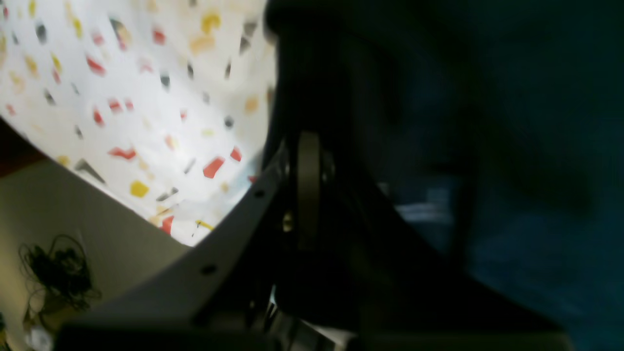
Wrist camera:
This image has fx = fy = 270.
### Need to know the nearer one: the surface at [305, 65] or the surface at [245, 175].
The nearer one is the surface at [305, 65].

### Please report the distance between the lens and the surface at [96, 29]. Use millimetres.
About 166 millimeters.

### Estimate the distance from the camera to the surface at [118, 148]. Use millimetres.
Somewhere near 192 millimeters.

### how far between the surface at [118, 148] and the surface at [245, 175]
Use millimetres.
Around 102 millimeters.

